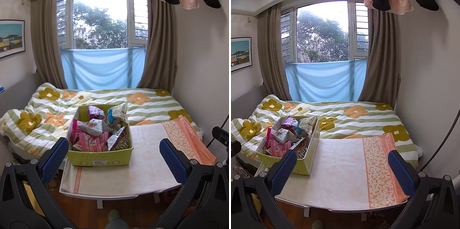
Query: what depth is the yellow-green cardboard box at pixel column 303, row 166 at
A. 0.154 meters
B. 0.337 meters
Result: B. 0.337 meters
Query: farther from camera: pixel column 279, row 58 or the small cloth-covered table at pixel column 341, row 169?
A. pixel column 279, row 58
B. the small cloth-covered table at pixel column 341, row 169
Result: A. pixel column 279, row 58
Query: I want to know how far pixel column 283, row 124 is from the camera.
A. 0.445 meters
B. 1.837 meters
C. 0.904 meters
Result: A. 0.445 meters
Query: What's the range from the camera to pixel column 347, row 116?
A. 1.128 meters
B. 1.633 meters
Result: A. 1.128 meters
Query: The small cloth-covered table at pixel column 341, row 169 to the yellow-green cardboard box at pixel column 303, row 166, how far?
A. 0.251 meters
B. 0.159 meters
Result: B. 0.159 meters
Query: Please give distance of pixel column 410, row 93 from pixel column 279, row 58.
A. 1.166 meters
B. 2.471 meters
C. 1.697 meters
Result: C. 1.697 meters
